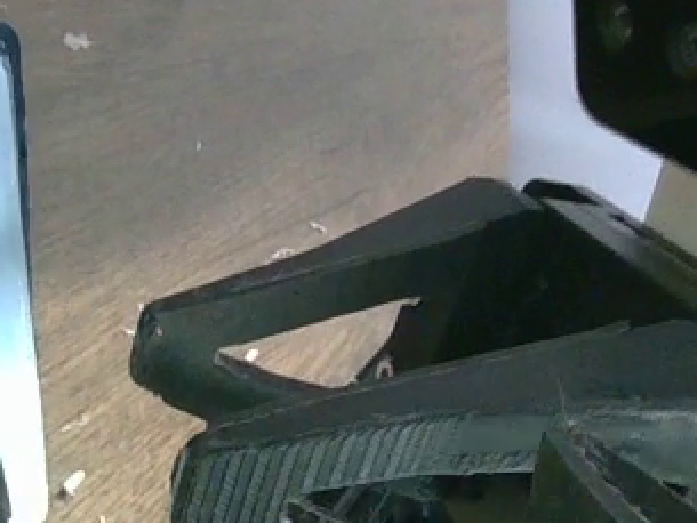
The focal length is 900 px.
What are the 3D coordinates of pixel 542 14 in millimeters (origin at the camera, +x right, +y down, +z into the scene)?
(144, -184, 665)

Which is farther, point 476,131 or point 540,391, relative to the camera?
point 476,131

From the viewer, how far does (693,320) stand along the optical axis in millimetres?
142

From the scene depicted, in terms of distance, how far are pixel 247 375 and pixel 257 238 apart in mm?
142

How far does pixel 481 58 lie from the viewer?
56.0 cm

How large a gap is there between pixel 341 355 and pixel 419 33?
0.169 m

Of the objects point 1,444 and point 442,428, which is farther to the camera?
point 1,444

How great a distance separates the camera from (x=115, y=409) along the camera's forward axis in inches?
9.02

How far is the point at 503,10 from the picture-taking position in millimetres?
612

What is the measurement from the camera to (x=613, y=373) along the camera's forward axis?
128 millimetres

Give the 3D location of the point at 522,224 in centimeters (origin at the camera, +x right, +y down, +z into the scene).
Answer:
(3.3, -0.7, 17.4)

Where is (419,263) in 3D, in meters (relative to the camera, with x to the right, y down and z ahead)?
(0.013, 0.000, 0.165)

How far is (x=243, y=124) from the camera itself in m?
0.279

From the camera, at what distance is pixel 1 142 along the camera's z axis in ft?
0.545

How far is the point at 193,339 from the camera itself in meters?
0.153

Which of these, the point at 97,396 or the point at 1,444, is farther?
the point at 97,396

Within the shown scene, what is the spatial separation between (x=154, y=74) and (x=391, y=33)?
0.195m

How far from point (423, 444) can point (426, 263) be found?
5.0 cm

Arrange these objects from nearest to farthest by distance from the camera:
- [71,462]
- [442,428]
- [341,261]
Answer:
[442,428], [341,261], [71,462]

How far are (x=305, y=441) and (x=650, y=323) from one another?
0.211ft

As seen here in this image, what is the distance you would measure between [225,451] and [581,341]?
2.10 inches

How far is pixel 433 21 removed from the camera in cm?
46.1

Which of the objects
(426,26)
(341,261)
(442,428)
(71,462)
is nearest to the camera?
(442,428)
